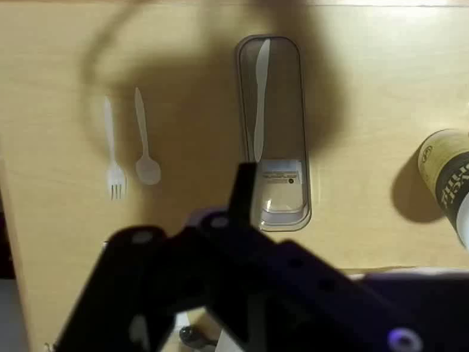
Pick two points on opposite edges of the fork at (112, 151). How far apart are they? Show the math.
Actual size: about 14.7 cm
Edges: (106, 97), (118, 198)
Size in pixels = sqrt((118 - 106)^2 + (198 - 97)^2) = 102 px
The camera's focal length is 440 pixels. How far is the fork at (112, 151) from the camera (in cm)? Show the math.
Distance from the camera = focal length * actual size / size in pixels = 440 * 14.7 / 102 = 63.4 cm
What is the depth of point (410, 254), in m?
0.63
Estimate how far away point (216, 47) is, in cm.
56.8
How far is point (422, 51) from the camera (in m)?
0.56
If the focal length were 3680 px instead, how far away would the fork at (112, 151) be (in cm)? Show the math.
Distance from the camera = focal length * actual size / size in pixels = 3680 * 14.7 / 102 = 530.4 cm
